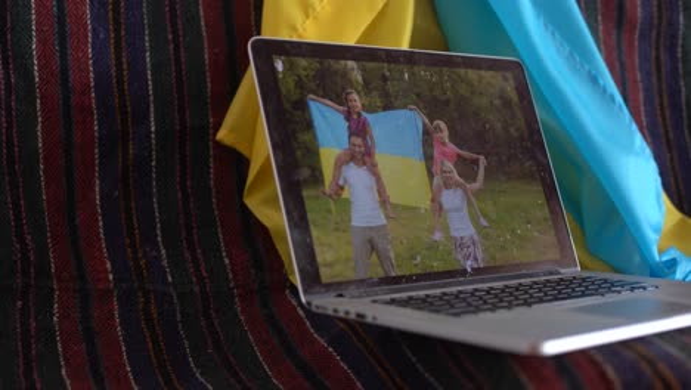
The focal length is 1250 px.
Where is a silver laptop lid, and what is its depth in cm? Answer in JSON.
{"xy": [406, 164], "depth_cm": 121.1}
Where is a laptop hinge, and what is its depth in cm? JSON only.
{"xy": [448, 284], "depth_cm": 117.6}
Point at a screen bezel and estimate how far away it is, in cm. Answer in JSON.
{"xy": [291, 164], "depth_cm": 113.9}
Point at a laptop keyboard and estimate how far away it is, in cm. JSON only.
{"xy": [517, 296], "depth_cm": 113.4}
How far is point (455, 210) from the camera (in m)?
1.222
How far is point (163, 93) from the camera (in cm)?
132.3
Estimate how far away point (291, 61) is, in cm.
117.6
